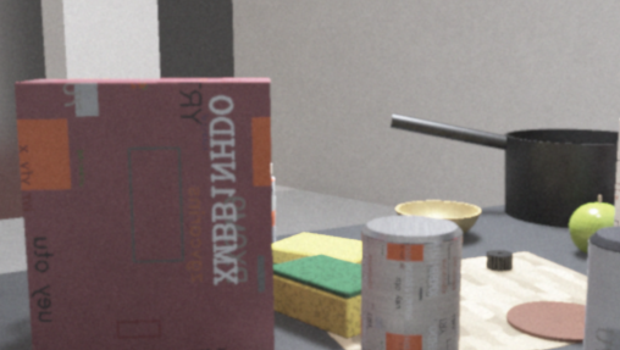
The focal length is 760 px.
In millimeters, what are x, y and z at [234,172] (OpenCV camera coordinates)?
(-49, -2, 497)

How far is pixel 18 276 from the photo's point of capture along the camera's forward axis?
2.692 feet

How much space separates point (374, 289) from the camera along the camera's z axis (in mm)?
539

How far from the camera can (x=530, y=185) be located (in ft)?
3.375

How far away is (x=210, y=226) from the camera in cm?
50.2

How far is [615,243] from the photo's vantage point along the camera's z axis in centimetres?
40.9

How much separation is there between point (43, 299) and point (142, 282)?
0.211 feet

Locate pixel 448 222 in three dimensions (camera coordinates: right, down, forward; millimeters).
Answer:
(103, 36, 561)

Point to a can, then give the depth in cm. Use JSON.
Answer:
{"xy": [410, 299], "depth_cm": 52.5}

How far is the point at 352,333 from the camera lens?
62.9 centimetres

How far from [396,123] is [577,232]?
13.03 inches

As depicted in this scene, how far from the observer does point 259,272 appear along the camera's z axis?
50.9cm

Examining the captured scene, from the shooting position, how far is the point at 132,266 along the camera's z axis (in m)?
0.504
